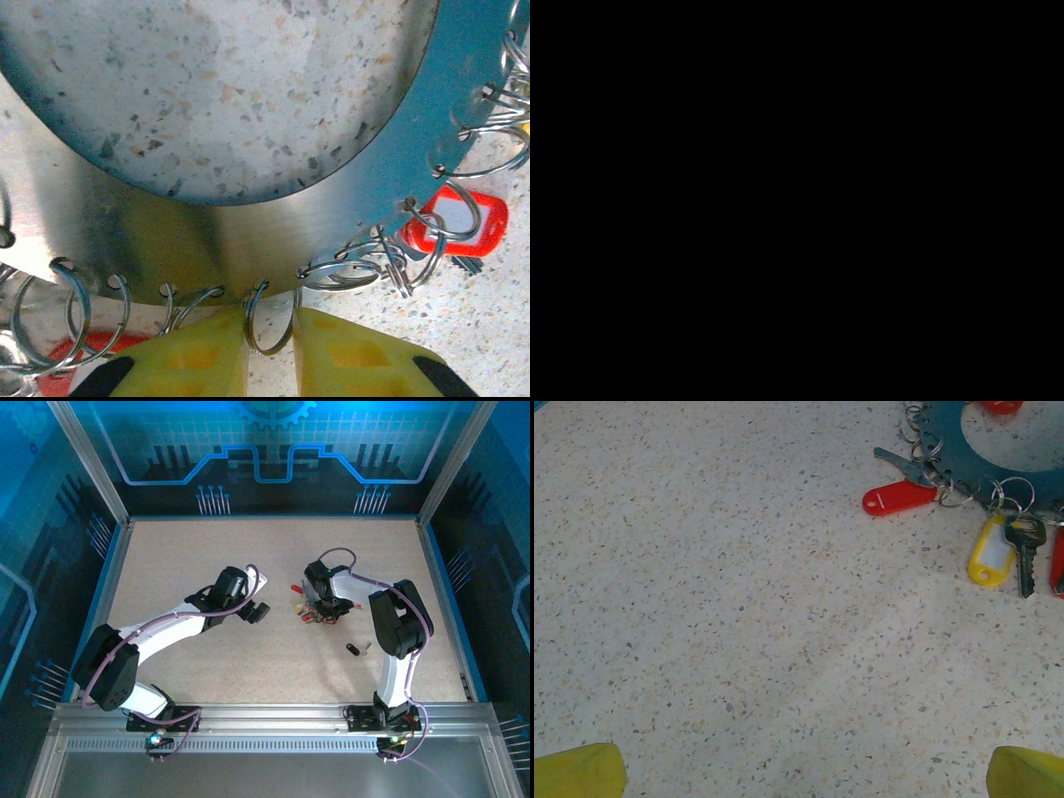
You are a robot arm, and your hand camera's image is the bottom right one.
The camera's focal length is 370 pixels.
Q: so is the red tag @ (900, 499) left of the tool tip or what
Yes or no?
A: no
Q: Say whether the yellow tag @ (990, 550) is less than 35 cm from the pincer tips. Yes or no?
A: yes
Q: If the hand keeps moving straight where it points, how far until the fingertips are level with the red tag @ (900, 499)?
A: 18.6 cm along the approach axis.
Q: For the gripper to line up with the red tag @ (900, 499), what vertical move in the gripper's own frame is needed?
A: I'd say 3.9 cm up.
